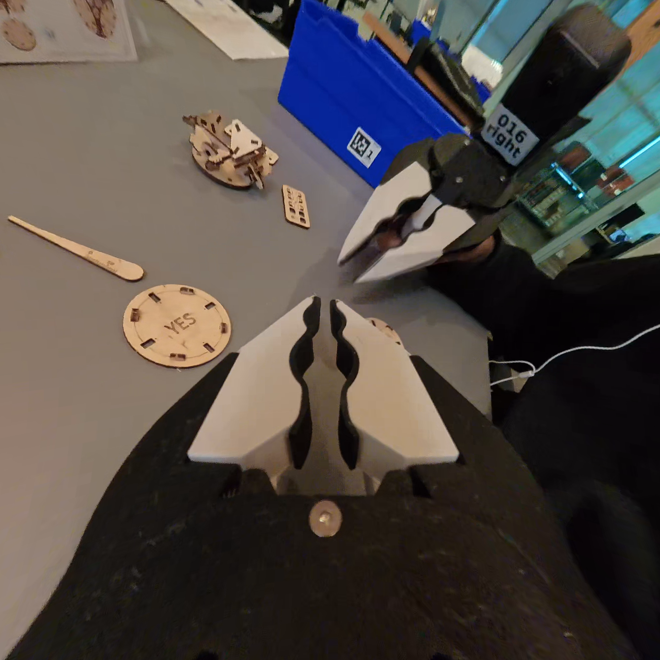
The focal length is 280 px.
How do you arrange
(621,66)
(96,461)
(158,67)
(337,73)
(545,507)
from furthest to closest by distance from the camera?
1. (337,73)
2. (158,67)
3. (621,66)
4. (96,461)
5. (545,507)

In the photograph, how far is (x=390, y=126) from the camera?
0.348 m

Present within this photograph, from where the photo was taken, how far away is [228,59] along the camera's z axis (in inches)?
14.37

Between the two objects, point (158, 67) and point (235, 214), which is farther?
point (158, 67)

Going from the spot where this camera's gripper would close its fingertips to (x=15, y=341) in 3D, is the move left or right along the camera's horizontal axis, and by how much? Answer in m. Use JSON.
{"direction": "left", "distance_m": 0.132}

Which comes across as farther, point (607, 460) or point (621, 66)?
point (607, 460)

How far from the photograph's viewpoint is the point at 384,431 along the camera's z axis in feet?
0.230

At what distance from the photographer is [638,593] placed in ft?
0.485

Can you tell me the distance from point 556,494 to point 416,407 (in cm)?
19.4

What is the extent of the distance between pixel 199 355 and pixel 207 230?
0.102m

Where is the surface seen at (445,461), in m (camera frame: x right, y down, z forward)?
(0.027, 0.030, 0.064)

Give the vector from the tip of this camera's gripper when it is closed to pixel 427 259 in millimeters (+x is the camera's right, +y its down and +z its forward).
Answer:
(67, -34, 38)

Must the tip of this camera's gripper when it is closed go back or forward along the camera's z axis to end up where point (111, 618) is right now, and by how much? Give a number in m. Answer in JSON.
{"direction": "back", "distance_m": 0.113}

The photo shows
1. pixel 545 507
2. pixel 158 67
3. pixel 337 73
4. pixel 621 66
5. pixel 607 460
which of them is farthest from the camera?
pixel 337 73

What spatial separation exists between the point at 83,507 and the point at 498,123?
1.054 feet

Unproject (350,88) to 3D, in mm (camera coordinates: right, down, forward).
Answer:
(25, -295, 338)

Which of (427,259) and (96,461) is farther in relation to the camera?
(427,259)

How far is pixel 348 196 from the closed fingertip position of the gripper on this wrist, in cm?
25.4

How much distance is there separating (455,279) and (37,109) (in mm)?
382

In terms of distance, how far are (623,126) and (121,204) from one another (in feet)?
21.170

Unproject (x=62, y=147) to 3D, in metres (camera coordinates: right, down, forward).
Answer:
(-0.167, -0.113, 0.173)

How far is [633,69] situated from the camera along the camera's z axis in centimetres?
357.6

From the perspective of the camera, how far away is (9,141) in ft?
0.516

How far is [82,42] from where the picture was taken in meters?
0.215

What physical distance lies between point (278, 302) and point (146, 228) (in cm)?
9.4

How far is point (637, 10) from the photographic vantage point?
3424 millimetres

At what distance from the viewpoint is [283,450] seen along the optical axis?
0.224 ft
